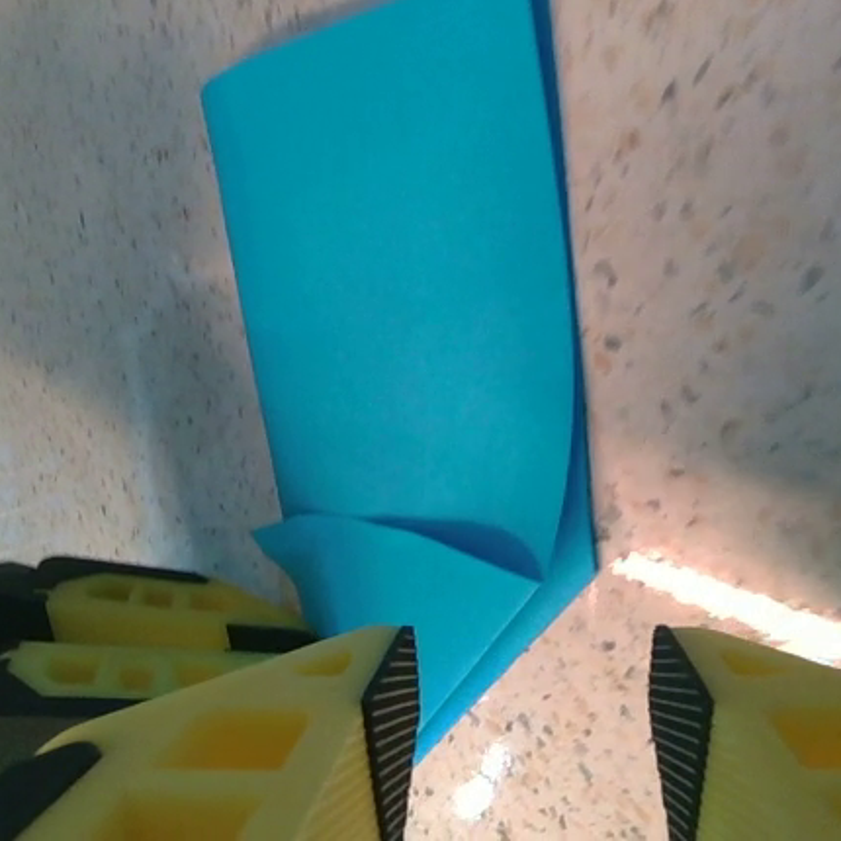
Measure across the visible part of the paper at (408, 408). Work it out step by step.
Physical size ≈ 14.7 cm
Edges: (371, 6), (439, 740)
Size in pixels = √((439 − 371)² + (740 − 6)²) = 737 px
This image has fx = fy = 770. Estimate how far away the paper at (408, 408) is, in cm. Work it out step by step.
Depth = focal length × physical size / size in pixels = 770 × 14.7 / 737 = 15.4 cm
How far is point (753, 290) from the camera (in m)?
0.102
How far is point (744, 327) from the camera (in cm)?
10.4
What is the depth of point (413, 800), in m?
0.176
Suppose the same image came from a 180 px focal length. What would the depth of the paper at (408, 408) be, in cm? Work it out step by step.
Depth = focal length × physical size / size in pixels = 180 × 14.7 / 737 = 3.6 cm
